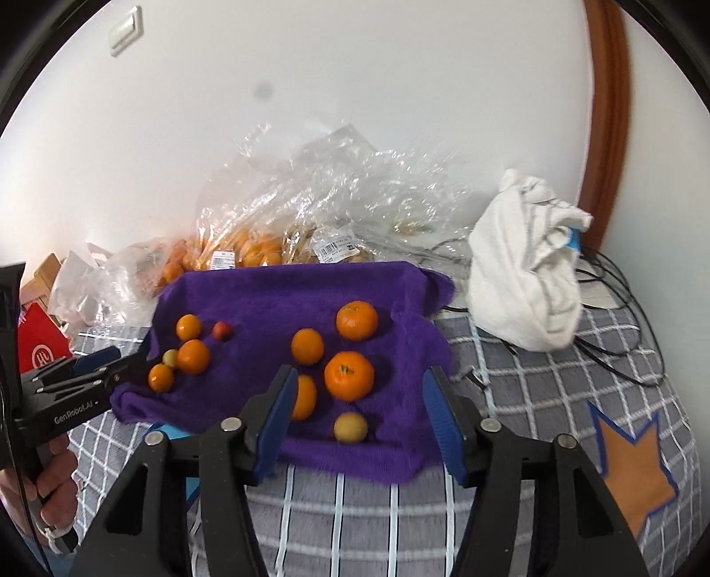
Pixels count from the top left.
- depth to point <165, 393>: 10 inches
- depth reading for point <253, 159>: 14 inches
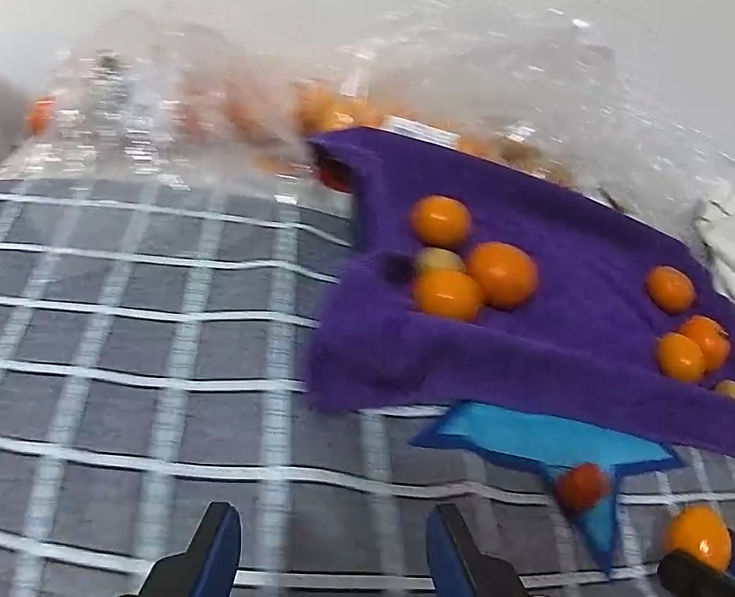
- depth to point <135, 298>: 8 inches
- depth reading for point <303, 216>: 11 inches
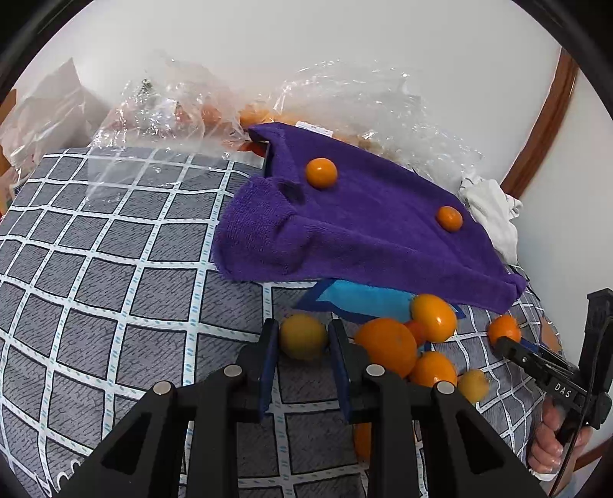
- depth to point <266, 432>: 3 inches
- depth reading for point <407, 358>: 4 inches
